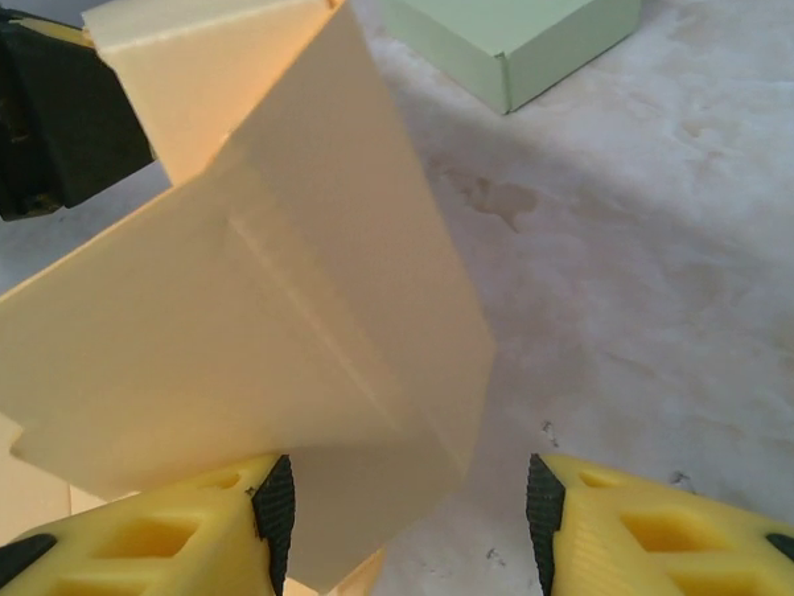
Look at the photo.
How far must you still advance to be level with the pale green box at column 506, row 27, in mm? Approx. 266mm.
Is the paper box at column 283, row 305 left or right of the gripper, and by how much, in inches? Estimate: 0.7in to the left.
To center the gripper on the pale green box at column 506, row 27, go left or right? Confirmed: right.
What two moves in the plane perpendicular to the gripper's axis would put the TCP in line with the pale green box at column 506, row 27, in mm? Move the gripper 58mm to the right and 76mm up.
